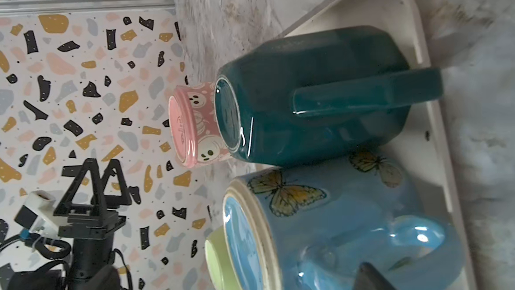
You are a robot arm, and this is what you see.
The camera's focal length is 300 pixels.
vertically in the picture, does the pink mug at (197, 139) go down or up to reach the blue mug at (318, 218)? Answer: Down
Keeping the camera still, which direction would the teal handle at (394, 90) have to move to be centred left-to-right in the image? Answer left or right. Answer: Left
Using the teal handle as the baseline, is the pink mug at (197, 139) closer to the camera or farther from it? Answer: Farther
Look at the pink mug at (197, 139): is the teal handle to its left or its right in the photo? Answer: Right
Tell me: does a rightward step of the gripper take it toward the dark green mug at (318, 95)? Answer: Yes
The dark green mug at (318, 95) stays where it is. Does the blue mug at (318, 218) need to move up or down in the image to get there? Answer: Up
